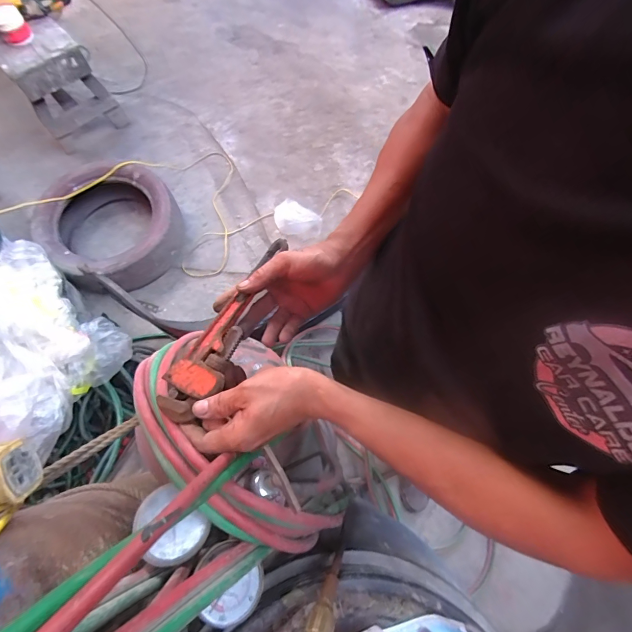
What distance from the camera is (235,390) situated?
34.3cm

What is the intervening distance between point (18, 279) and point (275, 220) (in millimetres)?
890

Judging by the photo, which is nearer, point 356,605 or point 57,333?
point 356,605

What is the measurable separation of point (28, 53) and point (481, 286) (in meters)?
1.921

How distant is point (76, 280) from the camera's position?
131.0 centimetres

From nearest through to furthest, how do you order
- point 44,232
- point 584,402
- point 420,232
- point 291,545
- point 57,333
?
point 584,402, point 420,232, point 291,545, point 57,333, point 44,232

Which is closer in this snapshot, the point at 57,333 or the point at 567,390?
the point at 567,390

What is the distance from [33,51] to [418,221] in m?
1.832

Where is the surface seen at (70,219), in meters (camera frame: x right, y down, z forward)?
(-1.027, -0.402, 1.476)

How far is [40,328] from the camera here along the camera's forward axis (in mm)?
997

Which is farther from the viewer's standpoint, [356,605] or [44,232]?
[44,232]

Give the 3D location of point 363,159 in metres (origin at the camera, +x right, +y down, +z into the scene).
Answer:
(0.225, -0.745, 1.683)

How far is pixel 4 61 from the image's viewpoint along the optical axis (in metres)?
1.320

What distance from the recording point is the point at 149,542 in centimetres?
21.9

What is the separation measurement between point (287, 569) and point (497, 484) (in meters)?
0.256

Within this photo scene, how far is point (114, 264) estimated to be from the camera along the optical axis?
1.297m

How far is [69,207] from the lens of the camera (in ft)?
4.807

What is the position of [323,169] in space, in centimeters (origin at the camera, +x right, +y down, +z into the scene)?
(3.5, -70.0, 168.6)

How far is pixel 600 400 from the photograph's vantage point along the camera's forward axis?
0.630ft

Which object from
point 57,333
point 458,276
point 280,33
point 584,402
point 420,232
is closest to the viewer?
point 584,402

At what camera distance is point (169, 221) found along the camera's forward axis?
4.618 feet

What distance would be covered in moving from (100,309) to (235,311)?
1.207 metres

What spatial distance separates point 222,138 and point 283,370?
1.710m
